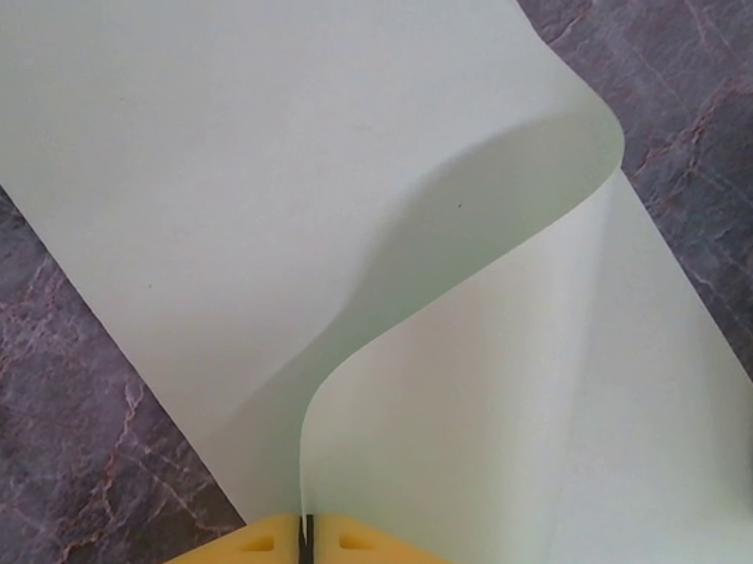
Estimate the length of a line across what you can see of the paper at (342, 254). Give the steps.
Real size ~ 9.8 cm
Endpoints: (155, 391), (579, 82)
Apparent size = sqrt((579 - 155)**2 + (391 - 82)**2) = 525 px
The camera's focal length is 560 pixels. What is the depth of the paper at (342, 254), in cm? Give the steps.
Distance = focal length * real size / apparent size = 560 * 9.8 / 525 = 10.5 cm
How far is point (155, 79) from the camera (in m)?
0.094
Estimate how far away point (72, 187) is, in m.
0.092
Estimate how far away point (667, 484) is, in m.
0.108
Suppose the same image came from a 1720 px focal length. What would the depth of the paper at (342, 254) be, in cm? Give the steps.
Distance = focal length * real size / apparent size = 1720 * 9.8 / 525 = 32.1 cm
